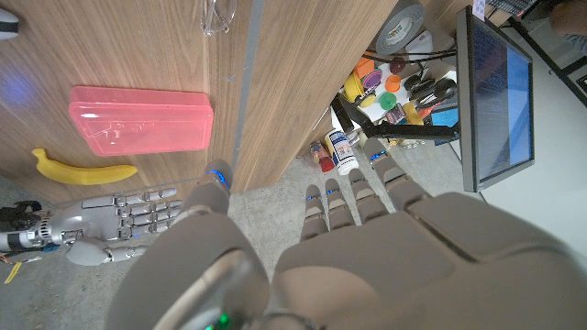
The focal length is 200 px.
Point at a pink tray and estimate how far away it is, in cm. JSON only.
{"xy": [133, 122], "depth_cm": 34.0}
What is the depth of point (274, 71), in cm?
42.8
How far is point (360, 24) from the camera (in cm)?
40.0
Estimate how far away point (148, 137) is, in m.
0.380
